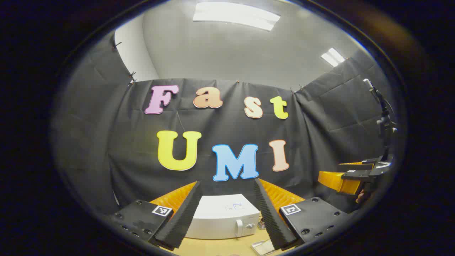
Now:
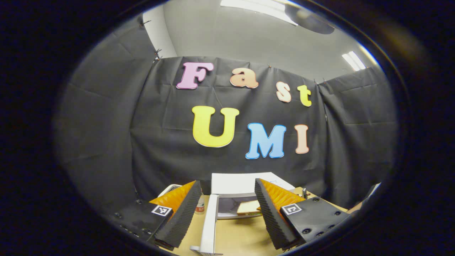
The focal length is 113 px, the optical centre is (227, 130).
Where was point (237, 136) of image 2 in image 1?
[202, 159]
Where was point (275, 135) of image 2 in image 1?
[245, 155]
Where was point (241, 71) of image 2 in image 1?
[206, 91]
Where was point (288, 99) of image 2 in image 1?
[259, 115]
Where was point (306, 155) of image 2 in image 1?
[287, 171]
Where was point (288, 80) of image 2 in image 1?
[259, 93]
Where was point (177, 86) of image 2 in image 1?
[145, 111]
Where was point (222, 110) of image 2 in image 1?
[184, 134]
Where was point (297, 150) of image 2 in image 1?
[274, 168]
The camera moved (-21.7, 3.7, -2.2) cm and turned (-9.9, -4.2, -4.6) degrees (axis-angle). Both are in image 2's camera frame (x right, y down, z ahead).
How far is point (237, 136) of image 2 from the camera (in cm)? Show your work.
Same point in image 1: (202, 159)
Lens distortion: too large to triangulate
Depth ≈ 85.6 cm
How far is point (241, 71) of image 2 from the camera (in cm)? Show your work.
Same point in image 1: (206, 91)
Lens distortion: too large to triangulate
Depth ≈ 94.5 cm
